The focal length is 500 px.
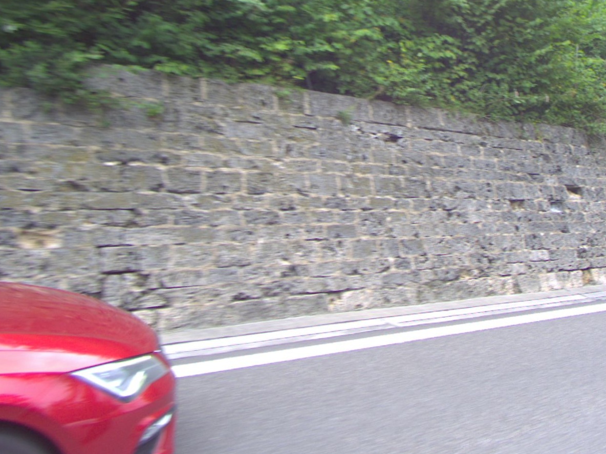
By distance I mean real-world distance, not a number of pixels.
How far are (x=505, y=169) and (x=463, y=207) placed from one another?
126 cm

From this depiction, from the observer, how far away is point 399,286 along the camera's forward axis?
6.80m

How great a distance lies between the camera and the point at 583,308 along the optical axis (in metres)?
6.82

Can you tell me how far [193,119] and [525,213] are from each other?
565cm

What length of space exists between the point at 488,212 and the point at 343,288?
297 centimetres

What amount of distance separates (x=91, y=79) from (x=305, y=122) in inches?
101

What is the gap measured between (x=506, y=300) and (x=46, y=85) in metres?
6.42

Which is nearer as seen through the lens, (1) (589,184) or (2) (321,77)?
(2) (321,77)

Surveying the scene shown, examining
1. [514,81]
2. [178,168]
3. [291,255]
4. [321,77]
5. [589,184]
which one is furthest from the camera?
[589,184]

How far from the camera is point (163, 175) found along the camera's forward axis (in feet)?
19.0

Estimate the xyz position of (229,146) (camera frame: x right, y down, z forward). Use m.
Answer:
(-0.88, -0.94, 6.17)

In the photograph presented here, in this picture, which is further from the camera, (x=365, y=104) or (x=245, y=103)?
(x=365, y=104)

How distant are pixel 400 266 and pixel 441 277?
748 millimetres

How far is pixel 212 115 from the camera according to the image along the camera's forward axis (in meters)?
6.14

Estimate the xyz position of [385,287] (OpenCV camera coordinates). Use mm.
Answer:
(1112, 775, 6763)

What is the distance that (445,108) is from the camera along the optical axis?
794 cm

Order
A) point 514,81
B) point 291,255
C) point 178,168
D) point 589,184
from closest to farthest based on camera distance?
point 178,168, point 291,255, point 514,81, point 589,184

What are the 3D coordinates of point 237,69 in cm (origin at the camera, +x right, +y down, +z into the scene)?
(-86, -201, 670)

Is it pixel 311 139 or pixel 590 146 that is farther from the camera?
pixel 590 146

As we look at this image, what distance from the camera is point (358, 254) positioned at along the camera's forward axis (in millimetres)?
6643

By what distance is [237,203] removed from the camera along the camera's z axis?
6.08 m

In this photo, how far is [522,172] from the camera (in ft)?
27.7

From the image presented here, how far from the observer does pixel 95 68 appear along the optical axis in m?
5.63
